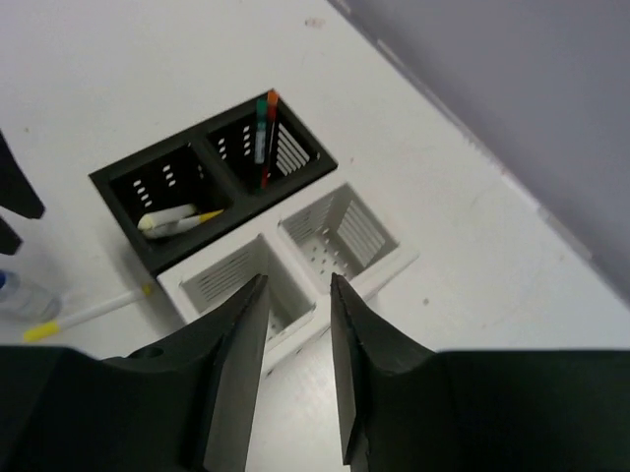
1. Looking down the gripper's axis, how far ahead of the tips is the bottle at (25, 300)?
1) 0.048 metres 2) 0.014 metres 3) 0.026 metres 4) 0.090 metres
4) 0.090 metres
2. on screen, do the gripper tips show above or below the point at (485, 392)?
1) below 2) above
2) above
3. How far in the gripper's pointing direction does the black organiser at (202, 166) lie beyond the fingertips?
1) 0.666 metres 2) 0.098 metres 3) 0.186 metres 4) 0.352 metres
3) 0.186 metres
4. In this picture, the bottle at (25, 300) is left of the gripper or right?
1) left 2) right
1) left
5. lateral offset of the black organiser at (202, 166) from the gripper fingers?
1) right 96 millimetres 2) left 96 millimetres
2) left 96 millimetres
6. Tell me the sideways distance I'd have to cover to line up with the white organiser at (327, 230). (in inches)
right 0.7 inches
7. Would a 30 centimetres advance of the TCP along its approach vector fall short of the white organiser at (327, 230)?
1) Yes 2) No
2) No
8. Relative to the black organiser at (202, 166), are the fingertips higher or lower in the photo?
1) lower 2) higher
1) lower
